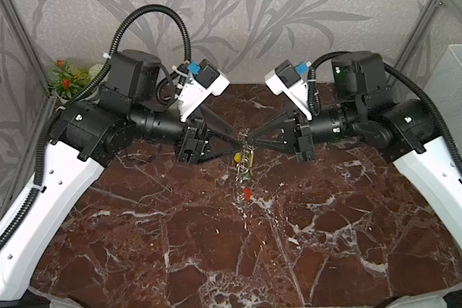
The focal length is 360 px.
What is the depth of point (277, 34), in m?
1.124
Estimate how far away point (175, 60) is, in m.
1.207
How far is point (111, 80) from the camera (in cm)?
49.1
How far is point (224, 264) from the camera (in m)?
0.858
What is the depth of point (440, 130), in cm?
46.3
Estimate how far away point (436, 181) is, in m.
0.441
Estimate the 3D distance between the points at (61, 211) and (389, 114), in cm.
43.8
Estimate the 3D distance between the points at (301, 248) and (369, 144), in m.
0.475
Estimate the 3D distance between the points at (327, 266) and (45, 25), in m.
1.021
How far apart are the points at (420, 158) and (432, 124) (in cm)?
5.3
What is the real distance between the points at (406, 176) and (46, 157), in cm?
46.5
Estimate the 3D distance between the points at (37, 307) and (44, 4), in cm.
85.0
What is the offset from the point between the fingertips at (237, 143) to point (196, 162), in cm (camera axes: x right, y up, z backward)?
-6.5, -2.6, 4.7
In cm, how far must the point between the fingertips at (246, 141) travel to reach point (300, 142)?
9.3
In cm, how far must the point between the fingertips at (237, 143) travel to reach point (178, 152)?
11.0
